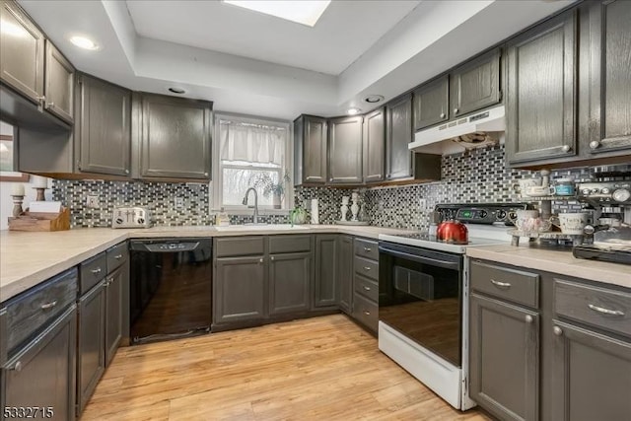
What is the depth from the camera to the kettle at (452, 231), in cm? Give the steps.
Edge pixels: (436, 231), (468, 231)
Real size across the line of sight ≈ 19.9 cm
Size in the image = 468 − 436 = 32 px
Focal length ≈ 300 px
Distance from the camera = focal length × real size / size in the image = 300 × 19.9 / 32 = 186.6 cm
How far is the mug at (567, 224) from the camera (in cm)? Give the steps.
Edge pixels: (552, 222), (587, 222)
Real size across the line of sight ≈ 18.7 cm
Size in the image = 587 − 552 = 35 px
Distance from the camera = focal length × real size / size in the image = 300 × 18.7 / 35 = 160.3 cm
